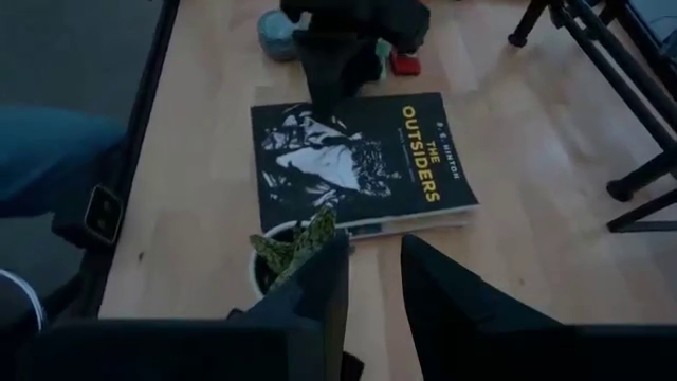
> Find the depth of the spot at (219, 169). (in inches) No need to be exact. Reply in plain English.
It's about 15in away.
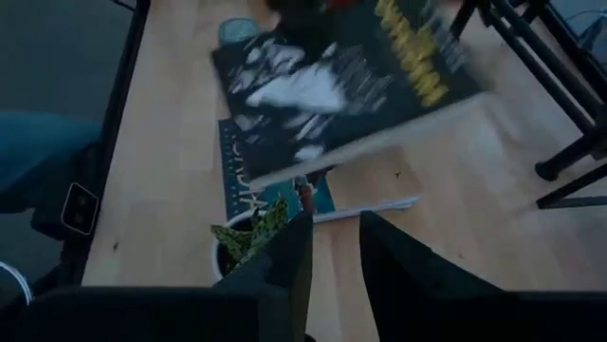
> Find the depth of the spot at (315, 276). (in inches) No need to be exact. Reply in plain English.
It's about 12in away.
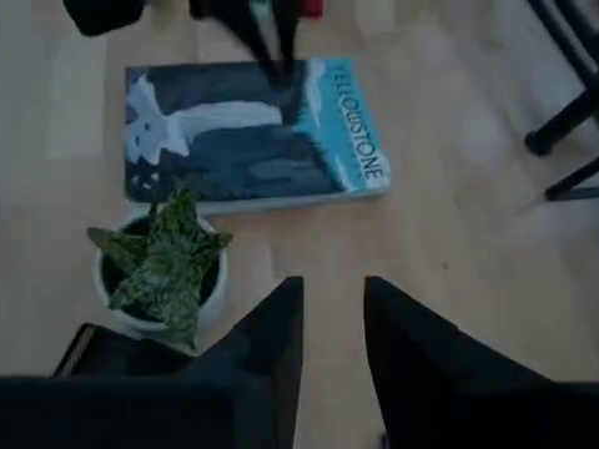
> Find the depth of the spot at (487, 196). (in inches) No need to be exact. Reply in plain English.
It's about 15in away.
